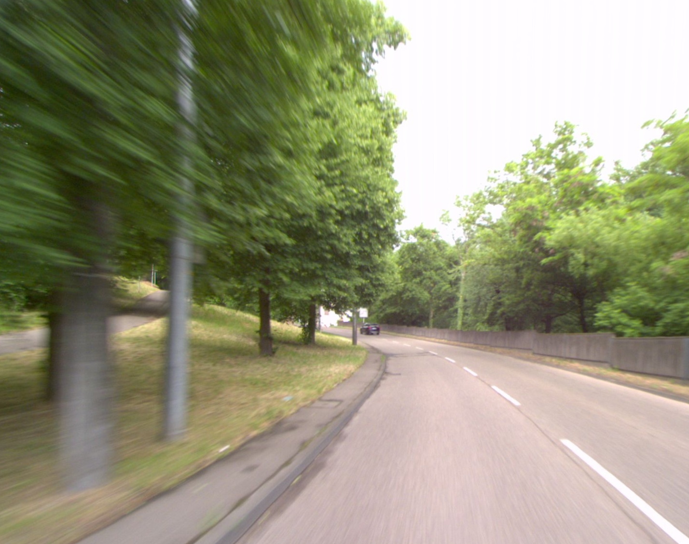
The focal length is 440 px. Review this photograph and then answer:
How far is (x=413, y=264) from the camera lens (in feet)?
190

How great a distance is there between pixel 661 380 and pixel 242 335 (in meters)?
22.5

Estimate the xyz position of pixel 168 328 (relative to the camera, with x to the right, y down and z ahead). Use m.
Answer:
(-1.99, 0.72, 5.87)

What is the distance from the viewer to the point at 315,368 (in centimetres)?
1634

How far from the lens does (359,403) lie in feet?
32.3

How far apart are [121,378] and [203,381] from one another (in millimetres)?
1785

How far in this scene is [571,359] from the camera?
15.1 m

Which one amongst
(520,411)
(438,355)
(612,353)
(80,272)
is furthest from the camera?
(438,355)

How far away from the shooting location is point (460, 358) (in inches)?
907

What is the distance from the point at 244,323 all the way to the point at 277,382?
78.8 feet

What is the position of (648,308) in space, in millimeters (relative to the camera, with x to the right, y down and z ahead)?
(10173, 1077, 12840)

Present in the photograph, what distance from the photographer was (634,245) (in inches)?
511

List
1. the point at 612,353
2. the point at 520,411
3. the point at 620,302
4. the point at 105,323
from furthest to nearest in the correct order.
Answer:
1. the point at 620,302
2. the point at 612,353
3. the point at 520,411
4. the point at 105,323

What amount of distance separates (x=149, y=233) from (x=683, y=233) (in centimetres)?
1517

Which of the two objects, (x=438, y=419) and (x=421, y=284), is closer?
(x=438, y=419)

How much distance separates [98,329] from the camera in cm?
446

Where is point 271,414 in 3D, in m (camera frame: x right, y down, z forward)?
(-1.17, 2.42, 7.68)

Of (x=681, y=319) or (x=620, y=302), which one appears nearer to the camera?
(x=681, y=319)

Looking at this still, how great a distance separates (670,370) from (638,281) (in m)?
6.02

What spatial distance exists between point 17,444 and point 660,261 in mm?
15479

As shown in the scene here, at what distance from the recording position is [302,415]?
8518 millimetres

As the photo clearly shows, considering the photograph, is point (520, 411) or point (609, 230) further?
point (609, 230)

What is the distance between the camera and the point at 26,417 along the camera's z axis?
7327 millimetres
